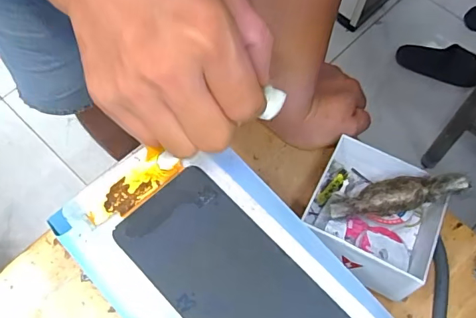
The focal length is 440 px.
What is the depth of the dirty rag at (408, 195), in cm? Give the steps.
Edge pixels: (329, 210), (469, 180)
Physical size ~ 11.5 cm
Apparent size = sqrt((469 - 329)**2 + (210 - 180)**2) = 143 px
Distance from the camera = focal length * physical size / apparent size = 440 * 11.5 / 143 = 35.4 cm
